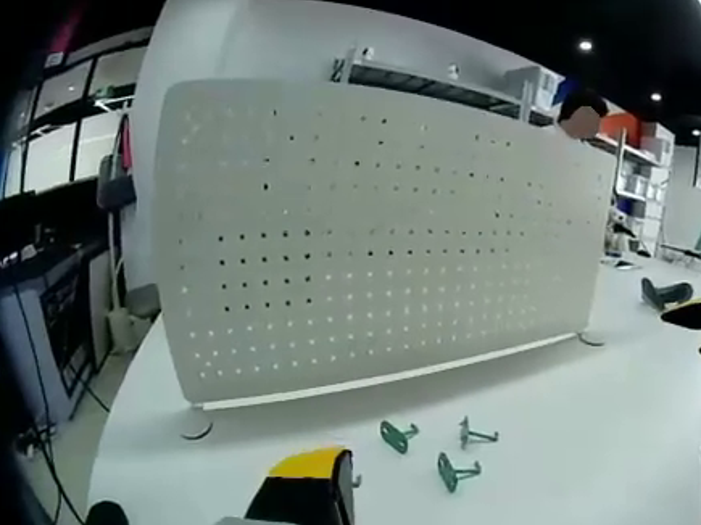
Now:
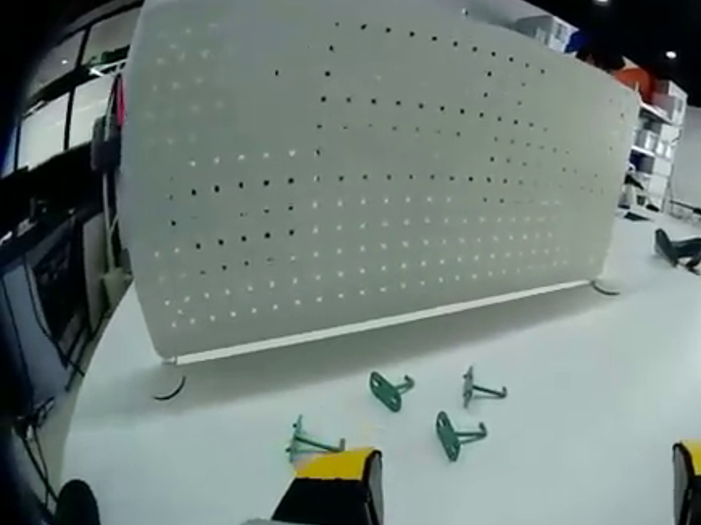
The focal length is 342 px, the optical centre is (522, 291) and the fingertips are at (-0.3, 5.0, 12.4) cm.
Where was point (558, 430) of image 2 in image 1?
[544, 468]
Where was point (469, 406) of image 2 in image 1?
[466, 448]
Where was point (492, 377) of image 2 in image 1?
[485, 424]
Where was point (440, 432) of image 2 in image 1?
[441, 470]
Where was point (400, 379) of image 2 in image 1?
[407, 426]
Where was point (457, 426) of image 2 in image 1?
[455, 464]
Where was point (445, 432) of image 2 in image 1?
[445, 470]
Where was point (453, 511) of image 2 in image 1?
out of view
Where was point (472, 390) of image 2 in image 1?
[468, 435]
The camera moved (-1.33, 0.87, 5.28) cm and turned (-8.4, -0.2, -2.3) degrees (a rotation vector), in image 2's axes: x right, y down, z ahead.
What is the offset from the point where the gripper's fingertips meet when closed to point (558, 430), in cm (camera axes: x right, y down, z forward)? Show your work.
Same point in image 1: (544, 468)
Lens distortion: too large to triangulate
Estimated depth: about 29.3 cm
Right of the camera: about 3.3 cm
Down from the camera: about 12.8 cm
Offset = (right, down, depth) - fingertips = (3.3, 12.8, 29.3) - (-0.3, 5.0, 12.4) = (3.6, 7.8, 16.9) cm
Between the fingers? no
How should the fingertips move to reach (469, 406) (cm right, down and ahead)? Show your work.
Same point in image 1: (466, 448)
Lens distortion: too large to triangulate
Estimated depth: about 30.3 cm
Right of the camera: about -4.9 cm
Down from the camera: about 10.8 cm
Offset = (right, down, depth) - fingertips = (-4.9, 10.8, 30.3) - (-0.3, 5.0, 12.4) = (-4.6, 5.8, 17.9) cm
Between the fingers? no
